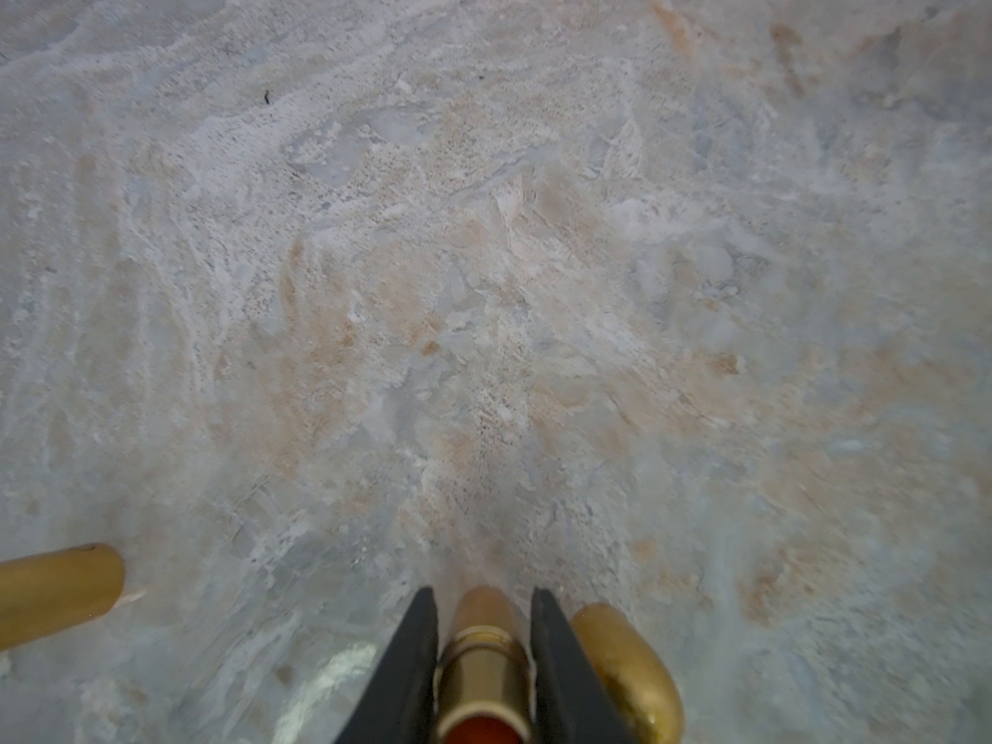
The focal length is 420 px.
Input: lateral delta fingertips to the uncapped lipstick at [481, 664]
Output: 0.002 metres to the left
